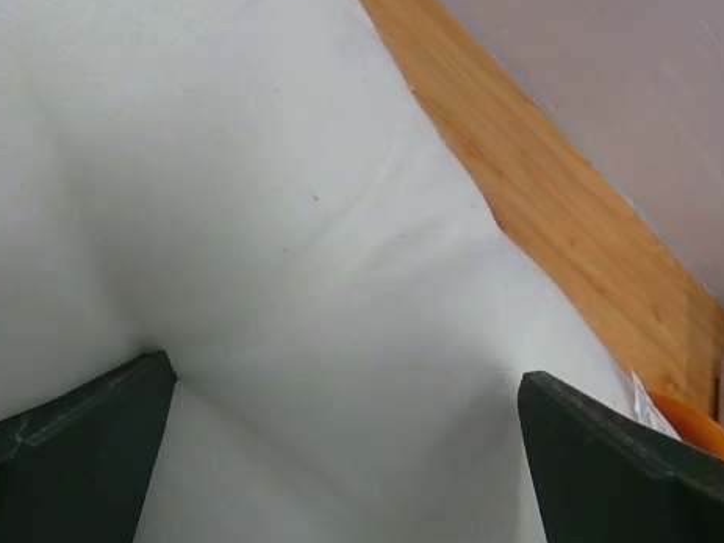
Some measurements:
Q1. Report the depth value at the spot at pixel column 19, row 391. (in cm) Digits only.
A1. 11

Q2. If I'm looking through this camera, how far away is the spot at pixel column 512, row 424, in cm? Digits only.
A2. 16

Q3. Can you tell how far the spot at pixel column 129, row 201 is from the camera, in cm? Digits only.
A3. 12

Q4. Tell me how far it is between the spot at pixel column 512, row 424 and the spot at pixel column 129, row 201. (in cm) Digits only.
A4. 11

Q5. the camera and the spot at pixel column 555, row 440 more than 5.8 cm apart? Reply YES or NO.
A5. YES

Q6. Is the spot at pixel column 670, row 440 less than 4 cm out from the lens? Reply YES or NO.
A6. NO

